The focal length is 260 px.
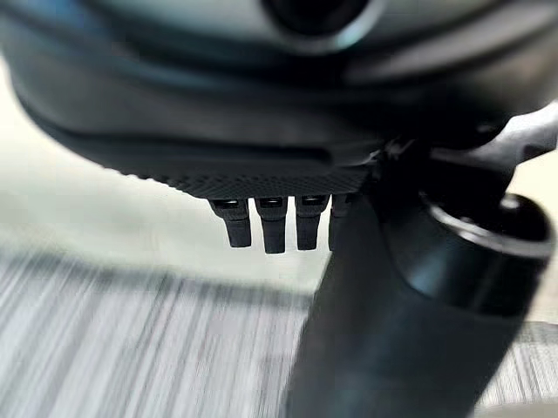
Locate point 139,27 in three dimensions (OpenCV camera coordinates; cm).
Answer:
(-2.5, -3.2, 4.3)

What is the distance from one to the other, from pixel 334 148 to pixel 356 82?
15 mm

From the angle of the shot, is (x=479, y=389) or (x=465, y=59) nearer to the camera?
(x=465, y=59)

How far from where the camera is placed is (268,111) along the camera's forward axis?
0.176 feet

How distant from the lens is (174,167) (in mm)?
67

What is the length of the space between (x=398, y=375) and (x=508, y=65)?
2.94 inches

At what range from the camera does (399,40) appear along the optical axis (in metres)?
0.046

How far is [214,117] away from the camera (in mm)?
54

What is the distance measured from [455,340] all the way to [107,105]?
0.302ft

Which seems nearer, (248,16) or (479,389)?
(248,16)

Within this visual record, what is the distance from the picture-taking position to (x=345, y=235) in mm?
77

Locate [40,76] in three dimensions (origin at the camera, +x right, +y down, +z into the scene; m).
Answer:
(-0.047, -0.027, 0.049)

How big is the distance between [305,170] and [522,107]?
0.167 feet

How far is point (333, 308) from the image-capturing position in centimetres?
8.0

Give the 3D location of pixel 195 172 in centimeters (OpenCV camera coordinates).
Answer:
(-2.5, -1.2, 7.0)

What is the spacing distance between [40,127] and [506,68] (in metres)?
0.102

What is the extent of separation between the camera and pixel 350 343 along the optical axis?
75 mm

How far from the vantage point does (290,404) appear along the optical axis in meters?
0.104

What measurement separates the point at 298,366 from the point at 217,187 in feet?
0.241

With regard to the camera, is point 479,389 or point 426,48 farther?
point 479,389

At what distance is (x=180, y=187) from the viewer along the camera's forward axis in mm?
80
